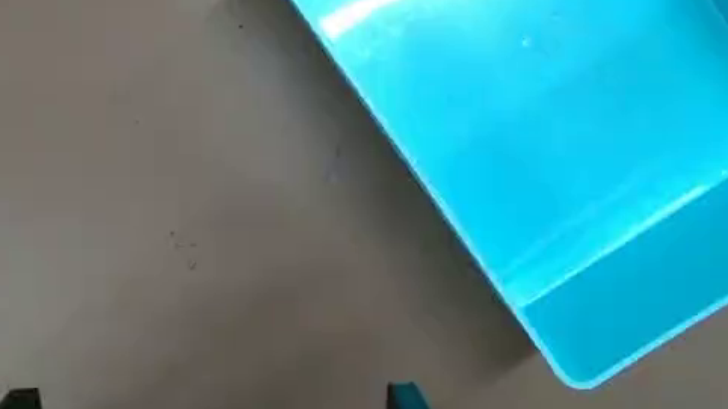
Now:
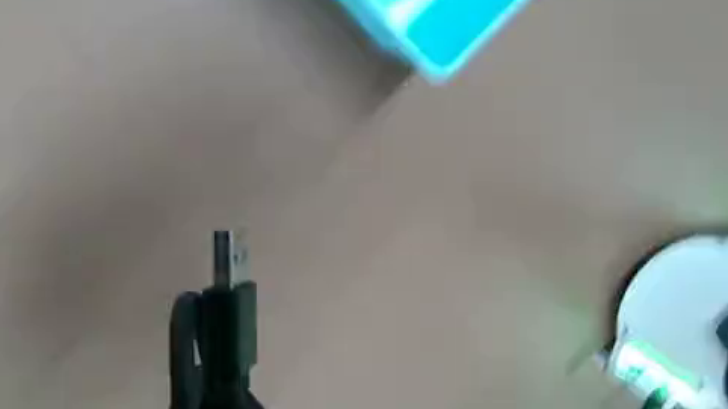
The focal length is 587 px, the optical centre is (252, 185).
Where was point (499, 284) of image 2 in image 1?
out of view
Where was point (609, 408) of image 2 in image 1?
out of view
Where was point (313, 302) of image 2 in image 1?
out of view
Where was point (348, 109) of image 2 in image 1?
[465, 367]
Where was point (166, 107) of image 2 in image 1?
[263, 325]
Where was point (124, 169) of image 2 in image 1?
[206, 379]
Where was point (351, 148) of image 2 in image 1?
out of view
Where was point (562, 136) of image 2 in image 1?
out of view
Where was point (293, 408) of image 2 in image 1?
out of view
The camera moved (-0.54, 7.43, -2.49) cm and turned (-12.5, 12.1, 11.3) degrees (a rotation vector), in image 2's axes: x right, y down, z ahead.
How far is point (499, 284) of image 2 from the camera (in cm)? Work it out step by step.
Match in image 1: out of view, so can't triangulate
Depth by eye ≈ 55.8 cm
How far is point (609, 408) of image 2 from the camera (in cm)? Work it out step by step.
Match in image 1: out of view, so can't triangulate
Depth by eye ≈ 63.1 cm
